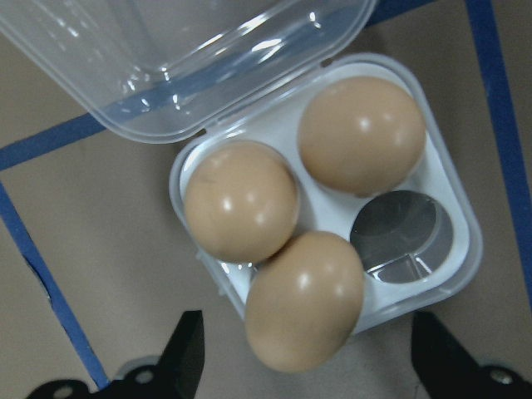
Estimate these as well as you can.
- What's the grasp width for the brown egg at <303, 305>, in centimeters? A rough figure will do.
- 4 centimeters
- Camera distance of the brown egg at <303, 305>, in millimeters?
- 131 millimeters
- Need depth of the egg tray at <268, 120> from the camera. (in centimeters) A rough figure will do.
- 14 centimeters
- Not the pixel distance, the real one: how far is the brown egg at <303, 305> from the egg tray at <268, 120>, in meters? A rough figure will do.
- 0.07 meters
